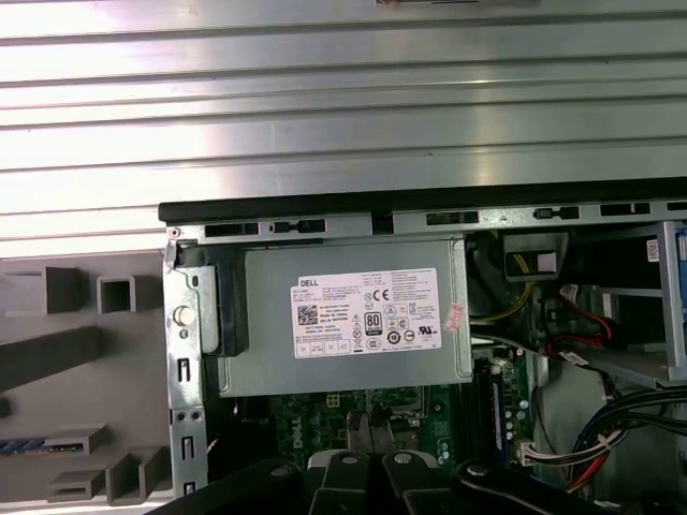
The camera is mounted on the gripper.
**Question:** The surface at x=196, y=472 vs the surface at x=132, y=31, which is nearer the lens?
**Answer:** surface at x=196, y=472

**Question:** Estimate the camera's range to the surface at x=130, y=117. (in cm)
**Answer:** 38.4

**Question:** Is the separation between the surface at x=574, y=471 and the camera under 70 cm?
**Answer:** yes

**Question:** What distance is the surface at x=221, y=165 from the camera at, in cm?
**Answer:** 38.4

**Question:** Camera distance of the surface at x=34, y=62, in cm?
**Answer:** 38.3

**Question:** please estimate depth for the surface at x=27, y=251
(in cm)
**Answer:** 37.8

